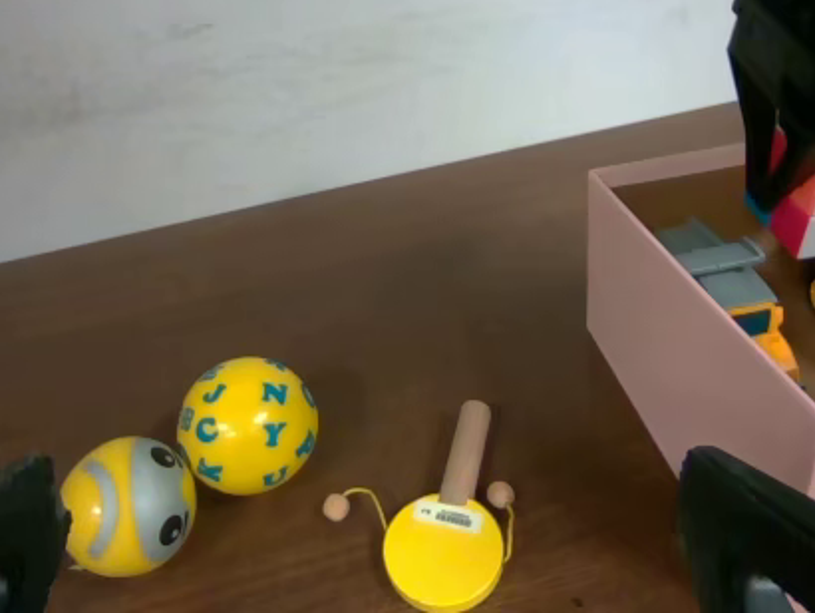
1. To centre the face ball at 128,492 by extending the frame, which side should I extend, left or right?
Left.
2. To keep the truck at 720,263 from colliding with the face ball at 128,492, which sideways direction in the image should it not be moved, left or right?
Left.
